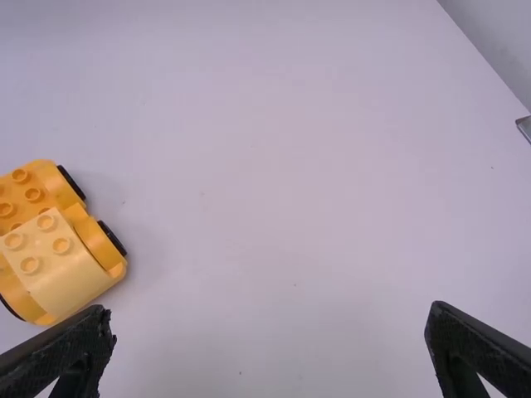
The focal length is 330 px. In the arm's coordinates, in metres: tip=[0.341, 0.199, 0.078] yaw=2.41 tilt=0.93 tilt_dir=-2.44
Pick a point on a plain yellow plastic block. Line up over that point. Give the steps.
Plain yellow plastic block: pixel (34, 188)
Spot straight below the gripper: (236, 344)
Gap right in the picture ≈ -0.126 m
Gap up in the picture ≈ 0.083 m
Picture right, in the arm's axes = (cos(yaw), sin(yaw)) = (cos(2.41), sin(2.41)) = (-0.744, 0.668)
Picture up, in the arm's axes = (-sin(yaw), cos(yaw)) = (-0.668, -0.744)
Move = gap right × picture right + gap up × picture up = -0.126 × (-0.744, 0.668) + 0.083 × (-0.668, -0.744) = (0.038, -0.146) m
New position = tip + move = (0.341, 0.199) + (0.038, -0.146) = (0.379, 0.053) m
Length of the move = √(0.038² + (-0.146)²) = 0.151 m
Lined up already (within 0.02 m)? 0.151 ≥ 0.02, so no
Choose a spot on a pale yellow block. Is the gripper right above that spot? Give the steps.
Pale yellow block: pixel (51, 260)
Spot straight below the gripper: (236, 344)
Gap right in the picture ≈ -0.099 m
Gap up in the picture ≈ 0.037 m
Picture right, in the arm's axes = (cos(yaw), sin(yaw)) = (cos(2.41), sin(2.41)) = (-0.744, 0.668)
Picture up, in the arm's axes = (-sin(yaw), cos(yaw)) = (-0.668, -0.744)
Move = gap right × picture right + gap up × picture up = -0.099 × (-0.744, 0.668) + 0.037 × (-0.668, -0.744) = (0.049, -0.094) m
New position = tip + move = (0.341, 0.199) + (0.049, -0.094) = (0.390, 0.105) m
Length of the move = √(0.049² + (-0.094)²) = 0.106 m
Lined up (within 0.02 m)? 0.106 ≥ 0.02, so no
